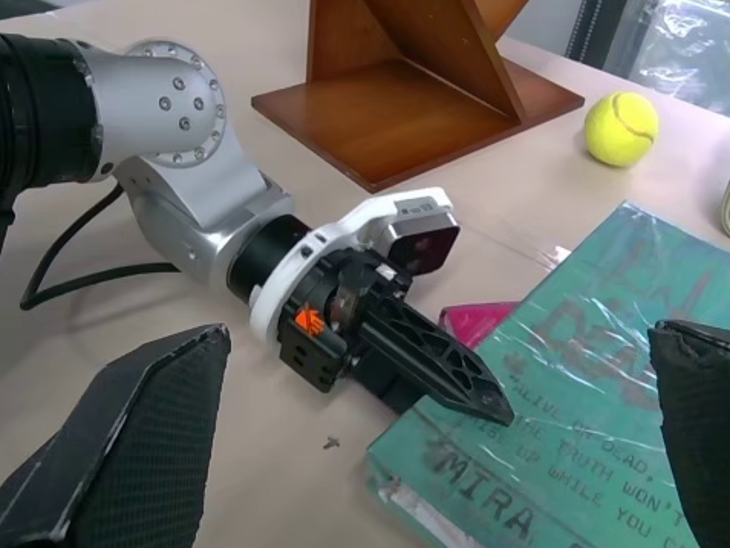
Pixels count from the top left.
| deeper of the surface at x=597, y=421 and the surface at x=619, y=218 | the surface at x=619, y=218 |
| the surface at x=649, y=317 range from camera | 11.7 inches |
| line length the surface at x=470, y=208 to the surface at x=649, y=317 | 6.4 inches |
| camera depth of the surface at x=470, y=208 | 16.8 inches |
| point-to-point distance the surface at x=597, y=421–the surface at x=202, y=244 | 7.6 inches |
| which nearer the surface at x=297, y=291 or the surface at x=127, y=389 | the surface at x=127, y=389 |
